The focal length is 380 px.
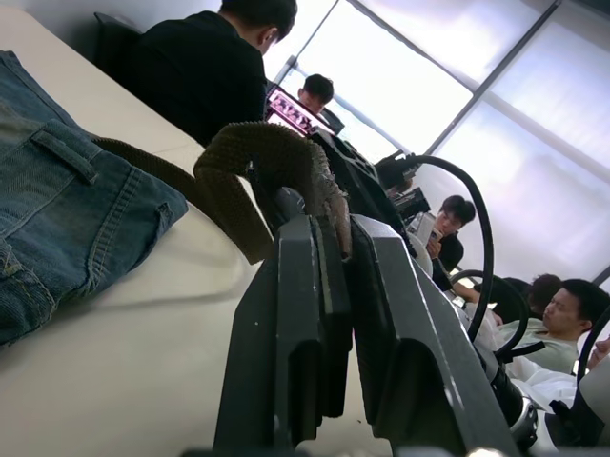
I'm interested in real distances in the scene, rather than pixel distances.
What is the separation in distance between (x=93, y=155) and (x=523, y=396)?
1.389ft

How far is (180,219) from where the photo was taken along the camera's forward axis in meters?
0.380

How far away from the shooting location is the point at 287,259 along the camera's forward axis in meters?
0.068

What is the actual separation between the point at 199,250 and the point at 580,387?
13.65 inches

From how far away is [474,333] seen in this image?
291 millimetres

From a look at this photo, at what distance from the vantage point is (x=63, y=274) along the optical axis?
0.739 ft

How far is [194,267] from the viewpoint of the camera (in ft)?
1.101

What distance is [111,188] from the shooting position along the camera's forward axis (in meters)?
0.320

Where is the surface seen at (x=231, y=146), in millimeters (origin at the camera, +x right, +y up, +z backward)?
(-24, 27, -126)

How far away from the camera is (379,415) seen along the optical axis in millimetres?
67

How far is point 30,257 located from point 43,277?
17 mm

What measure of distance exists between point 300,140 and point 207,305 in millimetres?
226

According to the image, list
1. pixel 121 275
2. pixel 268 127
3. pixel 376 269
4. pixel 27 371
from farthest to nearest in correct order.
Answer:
pixel 121 275 > pixel 27 371 > pixel 268 127 > pixel 376 269

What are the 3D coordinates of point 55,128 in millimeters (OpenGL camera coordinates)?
(-211, 85, -319)

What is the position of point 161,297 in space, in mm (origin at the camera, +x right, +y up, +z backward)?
(-105, -53, -281)

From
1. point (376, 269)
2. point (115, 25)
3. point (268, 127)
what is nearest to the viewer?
point (376, 269)

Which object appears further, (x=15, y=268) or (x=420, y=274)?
(x=15, y=268)

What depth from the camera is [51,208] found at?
0.874 feet

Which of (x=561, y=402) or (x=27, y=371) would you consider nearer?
(x=27, y=371)

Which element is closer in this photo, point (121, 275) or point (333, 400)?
point (333, 400)

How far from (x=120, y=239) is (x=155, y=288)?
0.153ft

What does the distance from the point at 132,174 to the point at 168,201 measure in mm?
40

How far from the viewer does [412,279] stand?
67 millimetres
